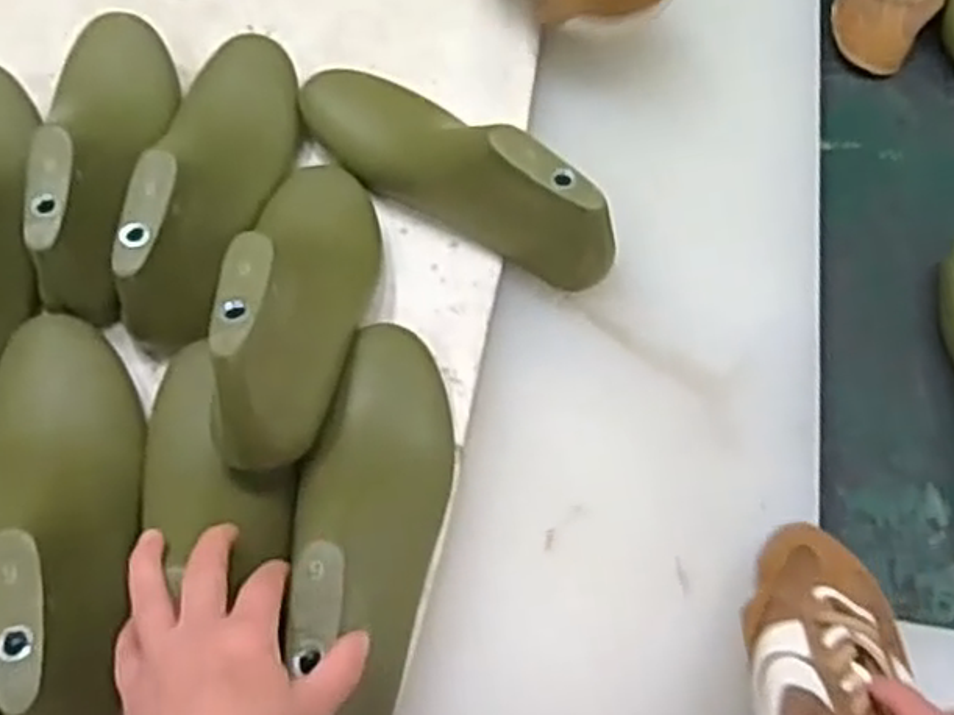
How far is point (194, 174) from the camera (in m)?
0.662
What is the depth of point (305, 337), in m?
0.595
